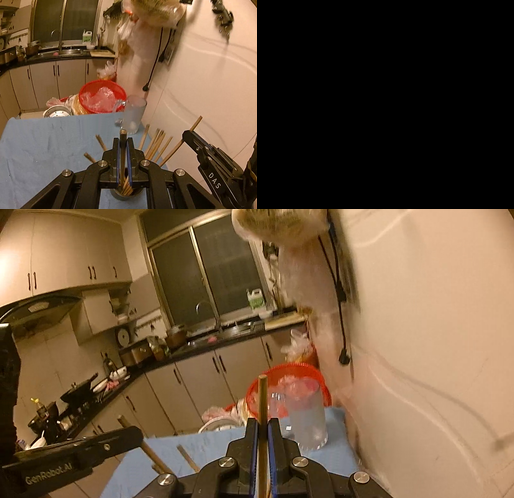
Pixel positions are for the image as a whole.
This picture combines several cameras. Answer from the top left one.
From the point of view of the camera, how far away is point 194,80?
1.228 ft

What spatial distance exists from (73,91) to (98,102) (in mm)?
890

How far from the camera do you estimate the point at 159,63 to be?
1.842ft

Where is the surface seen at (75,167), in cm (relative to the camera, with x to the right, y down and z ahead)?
(-16.8, 20.3, 29.9)

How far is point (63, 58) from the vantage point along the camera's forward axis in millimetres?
1069

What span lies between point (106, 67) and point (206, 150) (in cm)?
113.4

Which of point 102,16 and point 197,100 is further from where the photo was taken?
point 102,16

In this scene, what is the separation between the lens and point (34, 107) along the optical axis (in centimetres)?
124.5

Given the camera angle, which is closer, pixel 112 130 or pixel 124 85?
pixel 112 130

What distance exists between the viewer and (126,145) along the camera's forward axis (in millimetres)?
112

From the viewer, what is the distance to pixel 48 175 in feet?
0.788

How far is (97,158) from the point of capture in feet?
1.141

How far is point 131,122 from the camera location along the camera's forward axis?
0.446m

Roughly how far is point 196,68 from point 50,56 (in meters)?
1.413

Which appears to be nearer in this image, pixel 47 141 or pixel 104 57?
pixel 47 141

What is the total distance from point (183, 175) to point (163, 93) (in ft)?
1.738

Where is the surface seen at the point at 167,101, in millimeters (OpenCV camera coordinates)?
(189, -17, 532)
